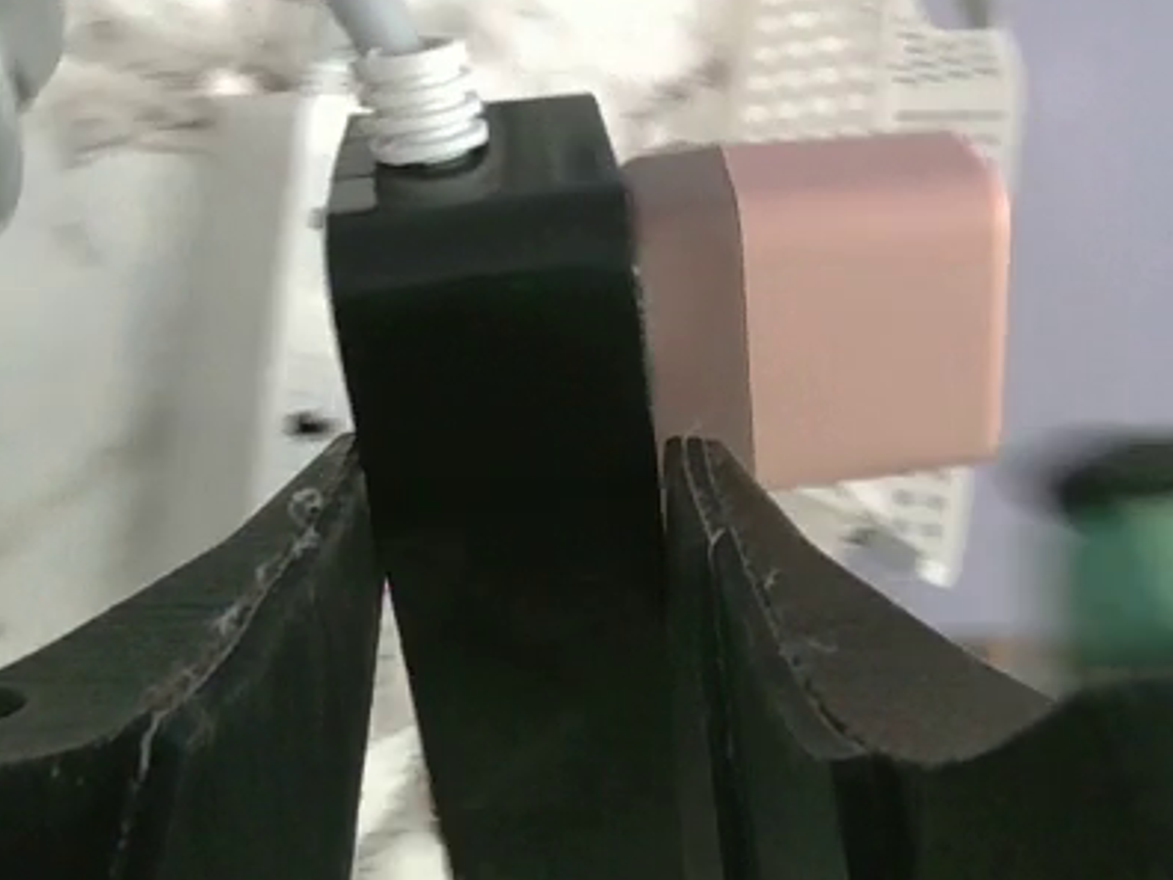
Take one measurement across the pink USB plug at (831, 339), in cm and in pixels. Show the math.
True size ≈ 4.1 cm
Edges: (811, 141), (845, 477)
Apparent size = √((845 - 811)² + (477 - 141)²) = 338 px
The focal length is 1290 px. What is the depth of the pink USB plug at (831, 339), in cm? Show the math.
Depth = focal length × true size / apparent size = 1290 × 4.1 / 338 = 15.6 cm
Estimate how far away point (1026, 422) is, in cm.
74.9
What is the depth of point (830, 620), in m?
0.09
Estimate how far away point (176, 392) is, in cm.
30.5
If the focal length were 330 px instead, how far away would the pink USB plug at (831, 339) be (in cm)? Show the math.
Depth = focal length × true size / apparent size = 330 × 4.1 / 338 = 4.0 cm
